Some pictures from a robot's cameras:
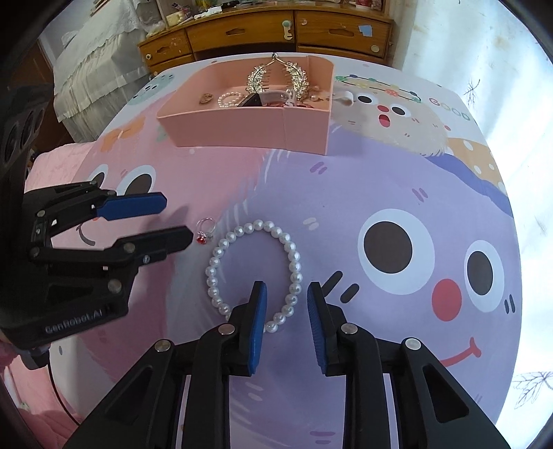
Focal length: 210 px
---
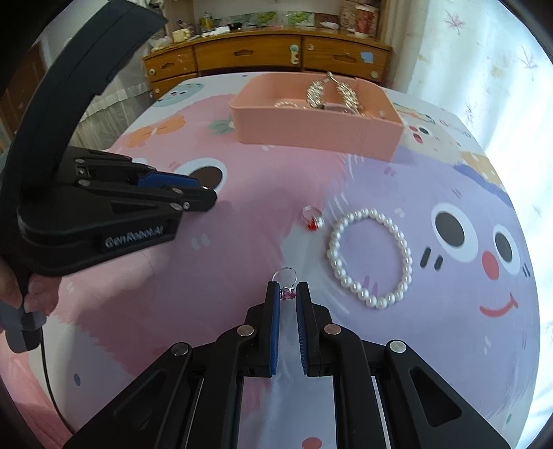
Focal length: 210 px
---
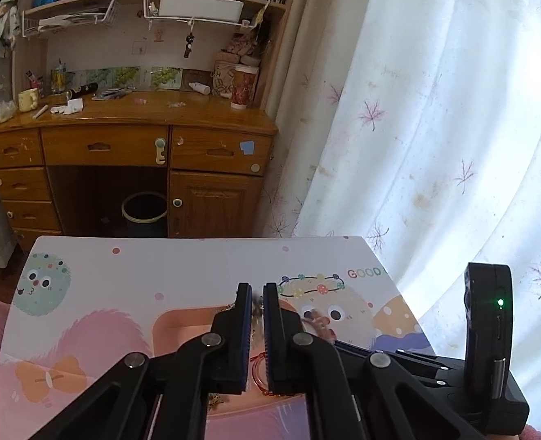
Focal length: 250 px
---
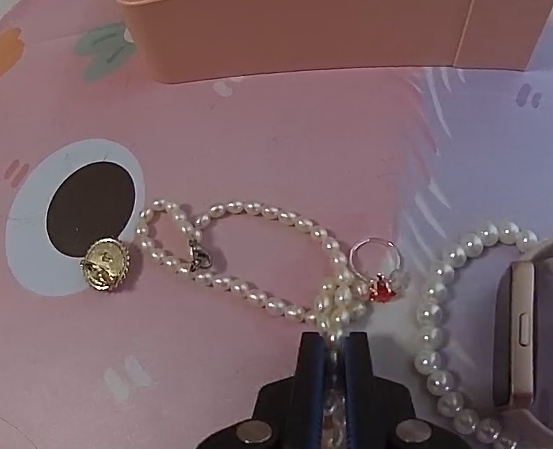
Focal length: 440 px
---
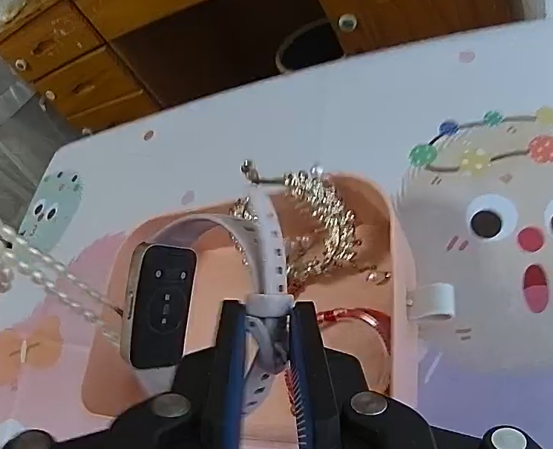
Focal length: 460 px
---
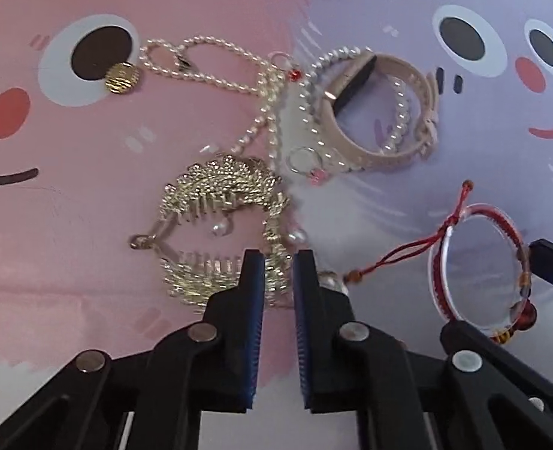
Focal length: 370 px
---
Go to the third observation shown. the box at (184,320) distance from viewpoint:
28 cm
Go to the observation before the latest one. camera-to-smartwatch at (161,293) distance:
15 cm
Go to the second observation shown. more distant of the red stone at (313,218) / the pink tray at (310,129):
the pink tray
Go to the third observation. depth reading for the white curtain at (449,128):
30 cm
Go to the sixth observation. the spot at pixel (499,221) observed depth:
15 cm
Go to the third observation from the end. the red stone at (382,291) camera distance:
14 cm
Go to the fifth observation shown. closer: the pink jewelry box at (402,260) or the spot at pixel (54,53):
the pink jewelry box at (402,260)
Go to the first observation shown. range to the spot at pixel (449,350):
11 cm
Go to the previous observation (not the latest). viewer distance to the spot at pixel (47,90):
111 cm
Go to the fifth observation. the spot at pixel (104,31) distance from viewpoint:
91 cm
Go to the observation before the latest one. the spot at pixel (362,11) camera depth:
77 cm
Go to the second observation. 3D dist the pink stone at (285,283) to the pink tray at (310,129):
15 cm
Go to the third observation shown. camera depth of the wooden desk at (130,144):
69 cm
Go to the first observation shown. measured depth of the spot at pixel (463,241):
14 cm
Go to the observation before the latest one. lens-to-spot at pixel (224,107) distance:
39 cm
